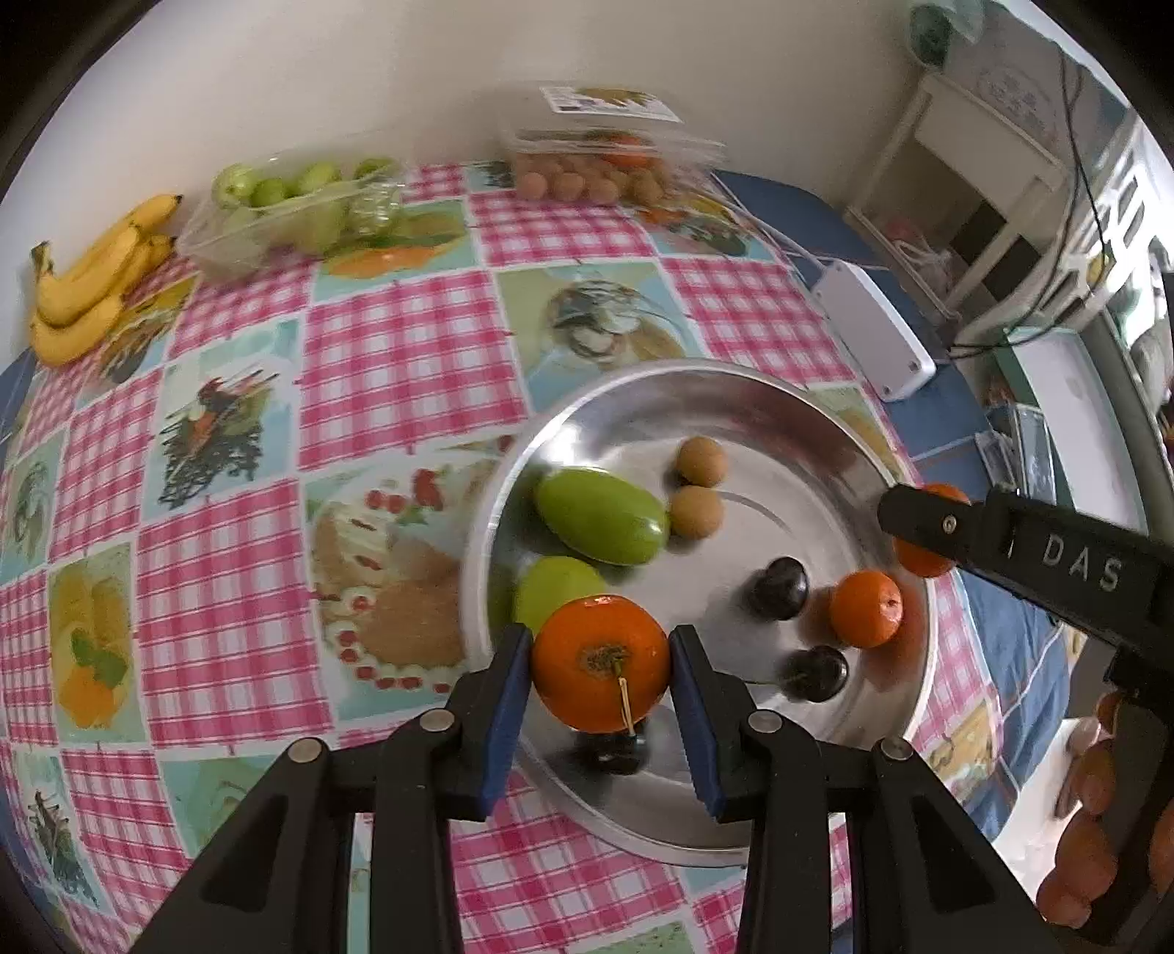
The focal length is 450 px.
estimated width of the orange located at (593,641) (cm): 3.4
depth order the orange located at (593,641) vs the steel bowl located at (800,492) - farther: steel bowl
